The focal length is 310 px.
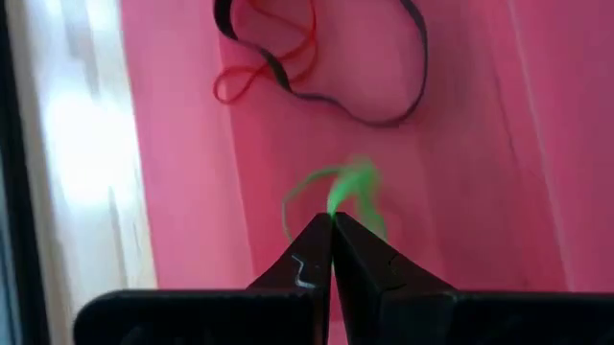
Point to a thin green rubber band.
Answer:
(345, 192)

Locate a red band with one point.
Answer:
(264, 68)

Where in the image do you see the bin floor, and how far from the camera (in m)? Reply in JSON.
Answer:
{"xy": [460, 192], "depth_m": 0.160}

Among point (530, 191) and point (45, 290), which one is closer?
point (530, 191)

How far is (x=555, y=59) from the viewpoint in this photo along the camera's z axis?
147 millimetres

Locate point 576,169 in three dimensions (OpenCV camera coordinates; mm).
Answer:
(125, -3, 144)

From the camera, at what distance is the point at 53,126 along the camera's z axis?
26.5cm

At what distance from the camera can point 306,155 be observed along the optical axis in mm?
188

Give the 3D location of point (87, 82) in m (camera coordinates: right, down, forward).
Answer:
(-0.181, -0.076, 0.252)

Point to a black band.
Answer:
[423,59]

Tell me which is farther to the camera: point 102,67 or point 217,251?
point 102,67

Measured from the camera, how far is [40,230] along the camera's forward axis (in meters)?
0.27

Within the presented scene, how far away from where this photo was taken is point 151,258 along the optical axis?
230 mm

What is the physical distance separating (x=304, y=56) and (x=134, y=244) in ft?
0.61

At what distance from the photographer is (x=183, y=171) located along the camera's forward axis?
22.1cm

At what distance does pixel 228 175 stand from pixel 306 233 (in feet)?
0.43

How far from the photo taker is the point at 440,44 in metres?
0.16

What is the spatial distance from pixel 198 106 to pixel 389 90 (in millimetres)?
130

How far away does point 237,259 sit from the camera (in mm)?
205

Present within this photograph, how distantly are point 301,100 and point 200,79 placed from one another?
7.8 centimetres

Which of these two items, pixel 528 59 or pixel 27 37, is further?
pixel 27 37
